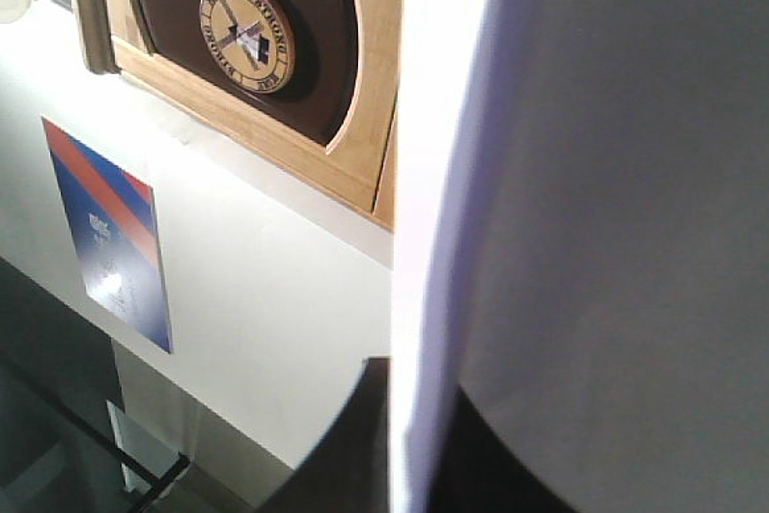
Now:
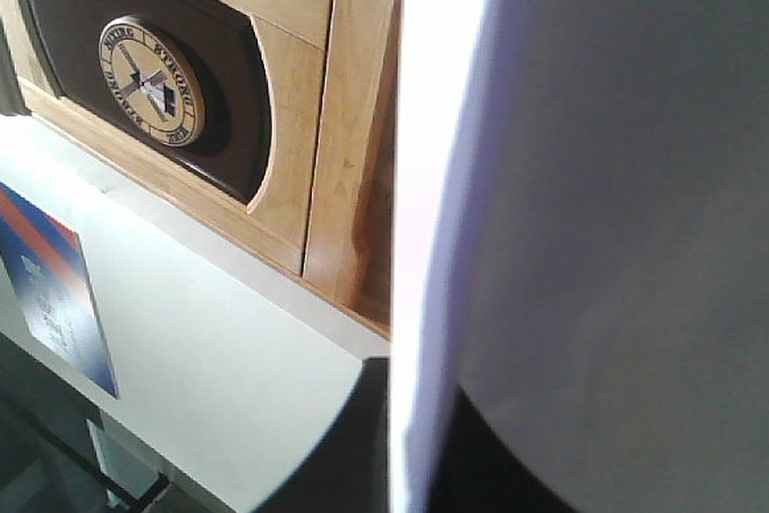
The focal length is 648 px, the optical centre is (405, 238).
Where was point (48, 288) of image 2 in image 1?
[113, 245]
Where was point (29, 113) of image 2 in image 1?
[119, 70]
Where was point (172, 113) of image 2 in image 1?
[265, 61]
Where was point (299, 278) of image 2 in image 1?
[370, 214]
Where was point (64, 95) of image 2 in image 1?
[156, 52]
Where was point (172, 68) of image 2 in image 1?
[270, 18]
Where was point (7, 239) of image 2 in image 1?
[75, 197]
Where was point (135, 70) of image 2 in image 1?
[233, 23]
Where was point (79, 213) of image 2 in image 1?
[156, 166]
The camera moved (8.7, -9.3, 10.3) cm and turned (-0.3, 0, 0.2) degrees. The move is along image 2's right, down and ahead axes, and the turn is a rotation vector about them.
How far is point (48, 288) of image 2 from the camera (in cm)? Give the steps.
Same point in image 1: (113, 245)
Lens distortion: small
Corrected for the turn = (113, 245) rotated by (0.3, 0, -0.2) degrees = (113, 243)
Parallax in x = 113 - 48 = 65 px
Pixels from centre = 113 - 405 = -292 px
Depth = (focal length × move right - pixels from centre × move ahead) / parallax = (648 × 8.7 - (-292) × 10.3) / 65 = (5637.6 - (-3007.6)) / 65 = 8645.2 / 65 = 133.0 cm
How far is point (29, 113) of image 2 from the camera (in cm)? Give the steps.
Same point in image 1: (119, 70)
Lens distortion: small
Corrected for the turn = (119, 70) rotated by (0.3, 0, -0.2) degrees = (118, 67)
Parallax in x = 118 - 29 = 89 px
Pixels from centre = 118 - 405 = -287 px
Depth = (focal length × move right - pixels from centre × move ahead) / parallax = (648 × 8.7 - (-287) × 10.3) / 89 = (5637.6 - (-2956.1)) / 89 = 8593.7 / 89 = 96.6 cm
